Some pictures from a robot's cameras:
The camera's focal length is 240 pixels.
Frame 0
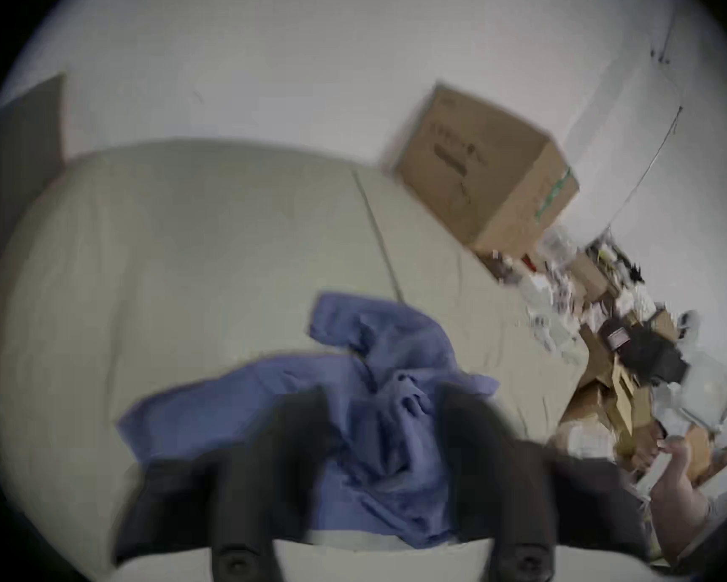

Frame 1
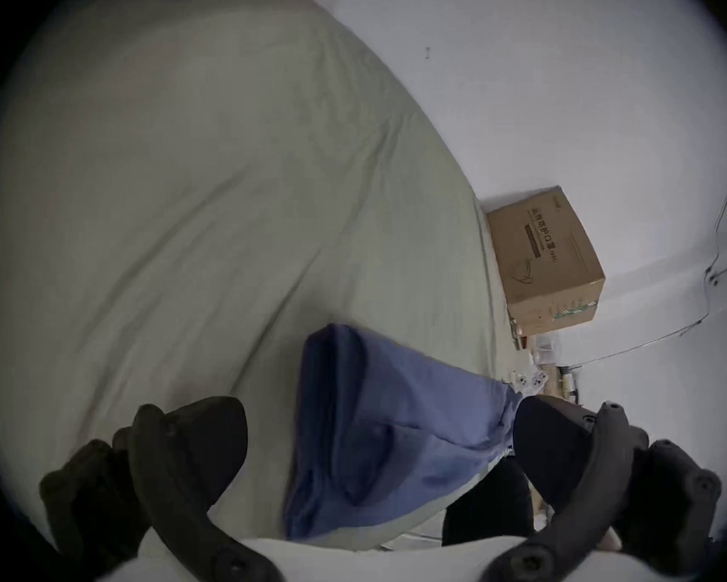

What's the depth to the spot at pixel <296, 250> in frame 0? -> 458 millimeters.
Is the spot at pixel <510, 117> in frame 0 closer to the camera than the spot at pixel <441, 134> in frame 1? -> Yes.
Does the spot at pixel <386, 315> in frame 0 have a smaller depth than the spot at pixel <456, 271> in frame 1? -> Yes.
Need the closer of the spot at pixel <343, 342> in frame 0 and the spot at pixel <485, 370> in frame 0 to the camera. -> The spot at pixel <343, 342> in frame 0.
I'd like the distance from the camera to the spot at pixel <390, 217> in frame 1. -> 372 millimeters.
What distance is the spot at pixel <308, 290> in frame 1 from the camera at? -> 208 millimeters.
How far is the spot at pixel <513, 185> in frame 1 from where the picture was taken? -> 1026 millimeters.
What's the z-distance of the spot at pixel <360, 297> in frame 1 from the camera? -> 256 millimeters.
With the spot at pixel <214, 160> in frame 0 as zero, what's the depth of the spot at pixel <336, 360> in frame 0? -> -313 millimeters.
